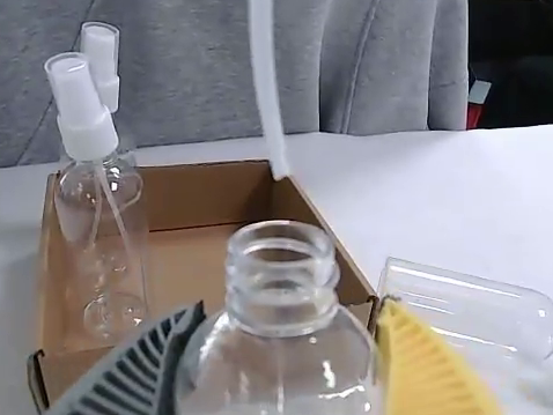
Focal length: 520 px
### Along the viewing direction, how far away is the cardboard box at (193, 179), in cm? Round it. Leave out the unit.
35

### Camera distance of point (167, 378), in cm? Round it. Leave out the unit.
12

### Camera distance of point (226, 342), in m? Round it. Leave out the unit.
0.13

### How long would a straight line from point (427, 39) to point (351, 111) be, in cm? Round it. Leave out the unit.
9

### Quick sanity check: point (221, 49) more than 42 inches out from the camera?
no

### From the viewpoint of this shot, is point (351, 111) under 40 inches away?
yes

